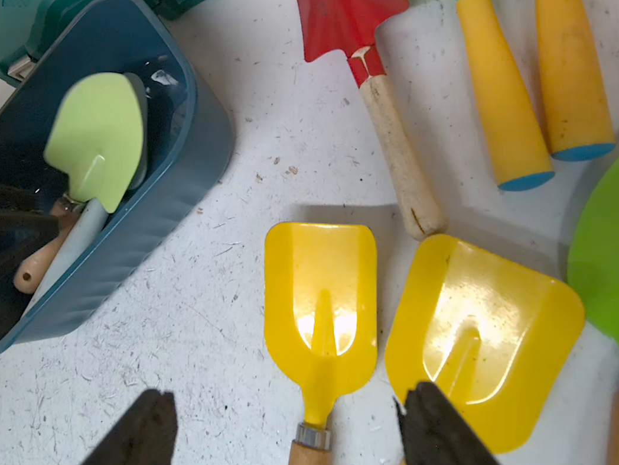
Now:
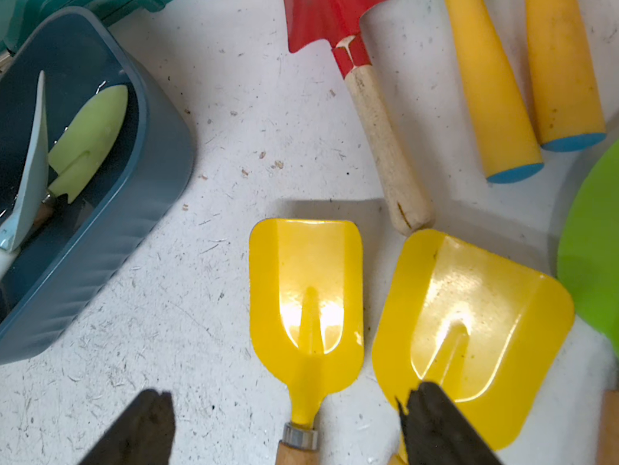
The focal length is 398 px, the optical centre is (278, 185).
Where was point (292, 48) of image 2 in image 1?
[308, 58]
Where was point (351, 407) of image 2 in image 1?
[363, 409]
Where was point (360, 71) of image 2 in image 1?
[375, 81]
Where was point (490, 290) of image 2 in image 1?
[502, 294]
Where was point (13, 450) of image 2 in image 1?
[25, 448]
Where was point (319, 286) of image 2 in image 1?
[333, 288]
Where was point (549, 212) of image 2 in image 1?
[559, 220]
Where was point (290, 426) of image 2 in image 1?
[304, 426]
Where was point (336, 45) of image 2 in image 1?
[352, 55]
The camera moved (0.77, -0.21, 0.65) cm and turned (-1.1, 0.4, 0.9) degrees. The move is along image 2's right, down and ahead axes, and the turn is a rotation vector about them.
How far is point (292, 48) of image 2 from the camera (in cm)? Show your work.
Match in image 1: (308, 58)
Lens distortion: small, but non-square pixels can throw off triangulation
Depth by eye: about 24.5 cm
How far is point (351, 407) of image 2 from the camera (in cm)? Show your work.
Match in image 1: (363, 409)
Lens distortion: small, but non-square pixels can throw off triangulation
Depth by eye: about 21.1 cm
